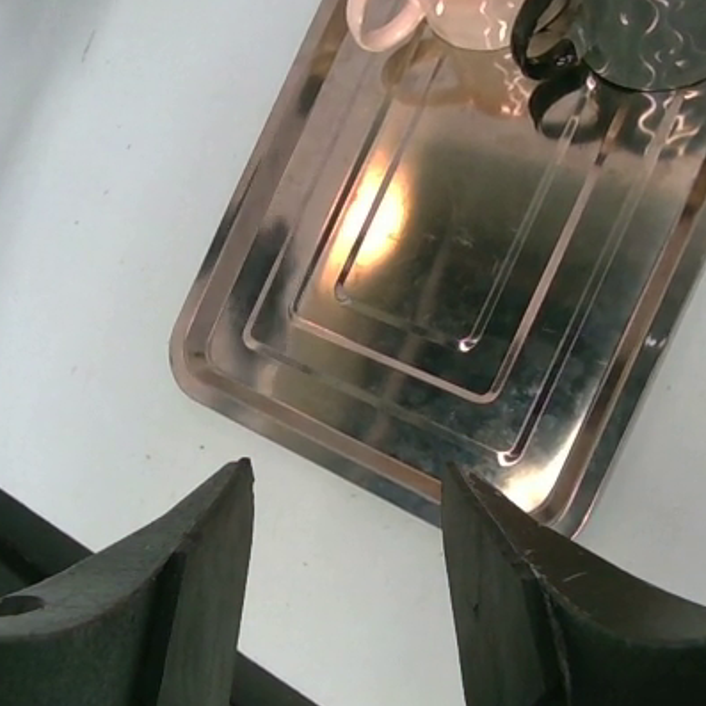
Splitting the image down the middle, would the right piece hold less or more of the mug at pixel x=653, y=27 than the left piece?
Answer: more
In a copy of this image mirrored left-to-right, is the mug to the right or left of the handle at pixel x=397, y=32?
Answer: left
